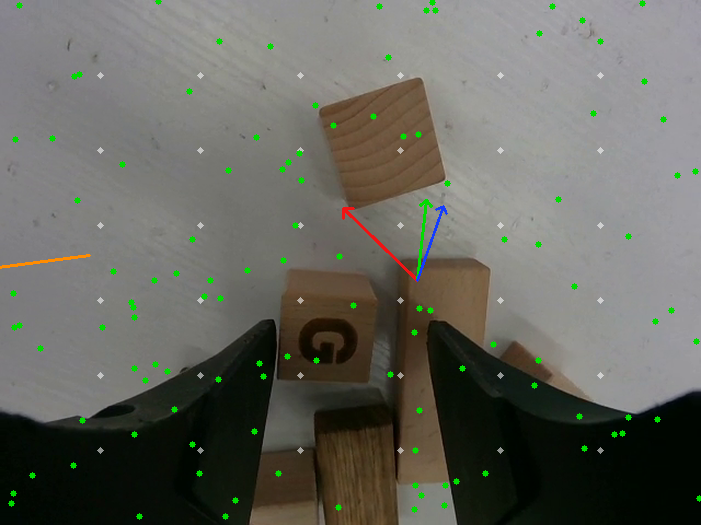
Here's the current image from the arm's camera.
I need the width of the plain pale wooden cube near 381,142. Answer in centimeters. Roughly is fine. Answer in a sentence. The real-world width of the plain pale wooden cube near 381,142 is close to 3cm.
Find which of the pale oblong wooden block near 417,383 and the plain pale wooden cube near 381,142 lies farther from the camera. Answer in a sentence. Between the pale oblong wooden block near 417,383 and the plain pale wooden cube near 381,142, the object deeper in the scene is the pale oblong wooden block.
